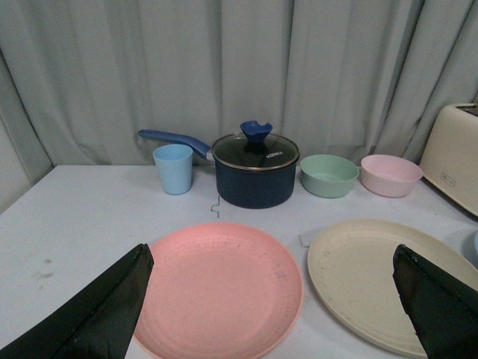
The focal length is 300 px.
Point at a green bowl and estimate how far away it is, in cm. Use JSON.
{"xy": [329, 172], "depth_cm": 66.3}
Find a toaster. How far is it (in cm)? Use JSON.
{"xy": [449, 164], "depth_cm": 58.2}
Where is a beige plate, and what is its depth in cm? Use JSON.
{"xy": [351, 254], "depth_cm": 44.7}
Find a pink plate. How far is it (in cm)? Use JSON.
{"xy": [225, 297], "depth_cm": 39.4}
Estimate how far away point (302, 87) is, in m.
0.582
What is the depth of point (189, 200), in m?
0.588
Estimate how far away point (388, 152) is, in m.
0.685
